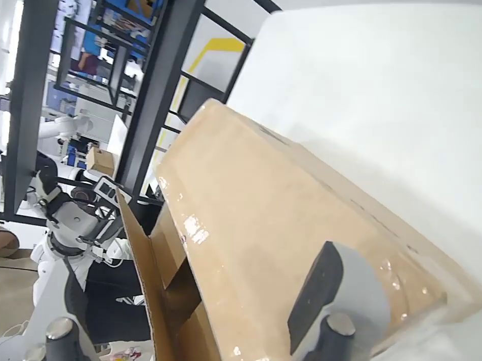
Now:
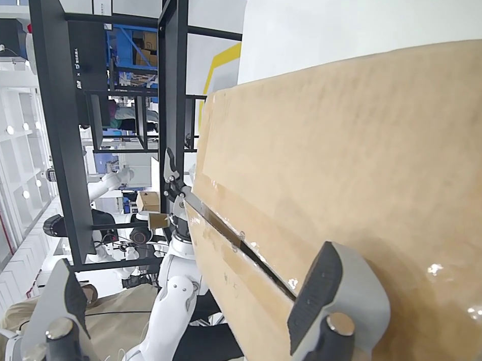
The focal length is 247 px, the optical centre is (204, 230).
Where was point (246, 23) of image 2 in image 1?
[260, 38]
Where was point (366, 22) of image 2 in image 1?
[362, 102]
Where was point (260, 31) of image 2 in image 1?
[270, 57]
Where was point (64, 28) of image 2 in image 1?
out of view
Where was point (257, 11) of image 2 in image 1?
[274, 33]
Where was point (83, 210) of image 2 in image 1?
[28, 153]
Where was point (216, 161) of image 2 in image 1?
[203, 176]
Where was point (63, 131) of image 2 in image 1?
[32, 61]
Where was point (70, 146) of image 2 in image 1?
[35, 79]
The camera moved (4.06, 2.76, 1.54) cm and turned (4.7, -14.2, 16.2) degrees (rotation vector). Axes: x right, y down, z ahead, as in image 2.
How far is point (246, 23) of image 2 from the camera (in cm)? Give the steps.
In image 1: (260, 38)
Lens distortion: too large to triangulate
Estimated depth ≈ 48.6 cm
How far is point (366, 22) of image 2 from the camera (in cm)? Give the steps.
In image 1: (362, 102)
Lens distortion: too large to triangulate
Estimated depth ≈ 24.6 cm
